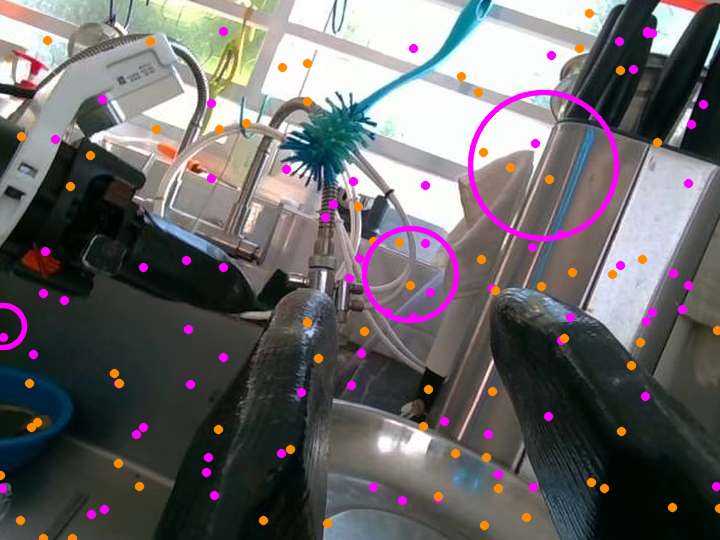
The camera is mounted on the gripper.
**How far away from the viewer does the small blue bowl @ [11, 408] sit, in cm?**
57.2 cm

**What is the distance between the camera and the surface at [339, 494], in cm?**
24.0 cm

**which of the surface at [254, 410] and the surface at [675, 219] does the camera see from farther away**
the surface at [675, 219]

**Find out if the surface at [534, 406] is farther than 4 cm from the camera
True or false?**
true

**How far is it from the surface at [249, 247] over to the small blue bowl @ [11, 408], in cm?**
33.8 cm

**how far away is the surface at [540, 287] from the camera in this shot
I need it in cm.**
29.5 cm

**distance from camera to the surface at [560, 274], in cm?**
29.2 cm

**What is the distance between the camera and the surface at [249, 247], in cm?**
58.4 cm

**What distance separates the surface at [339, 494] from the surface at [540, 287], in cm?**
16.6 cm

